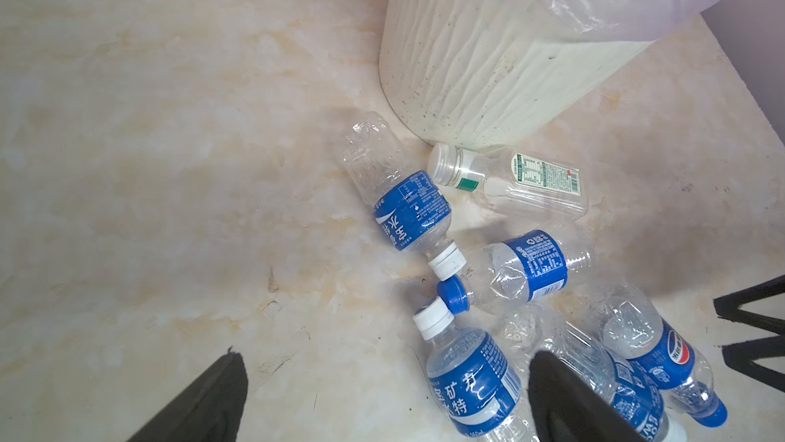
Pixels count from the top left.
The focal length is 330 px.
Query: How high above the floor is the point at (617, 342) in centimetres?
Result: 4.5 centimeters.
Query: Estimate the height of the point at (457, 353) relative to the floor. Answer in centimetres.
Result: 5.1 centimeters.
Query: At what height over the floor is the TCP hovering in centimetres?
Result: 21.1 centimeters.
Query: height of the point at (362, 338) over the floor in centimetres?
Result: 0.0 centimeters.
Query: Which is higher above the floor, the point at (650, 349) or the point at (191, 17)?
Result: The point at (650, 349).
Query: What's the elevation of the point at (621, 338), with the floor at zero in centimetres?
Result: 4.7 centimeters.
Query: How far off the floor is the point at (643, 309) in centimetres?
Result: 5.9 centimeters.
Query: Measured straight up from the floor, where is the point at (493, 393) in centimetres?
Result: 6.1 centimeters.
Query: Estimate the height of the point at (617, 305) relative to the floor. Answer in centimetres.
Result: 5.0 centimeters.
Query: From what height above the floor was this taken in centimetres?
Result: 31.5 centimeters.
